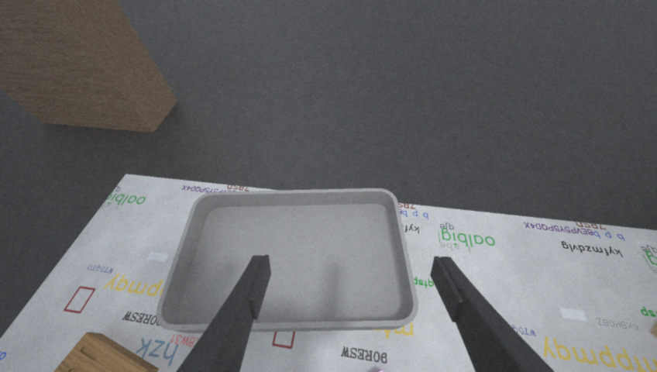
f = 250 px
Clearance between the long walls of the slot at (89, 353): 0.2in
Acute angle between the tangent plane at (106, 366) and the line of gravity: 90 degrees
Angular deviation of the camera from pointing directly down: 35 degrees
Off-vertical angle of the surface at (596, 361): 90 degrees
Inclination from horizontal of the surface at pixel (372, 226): 0 degrees
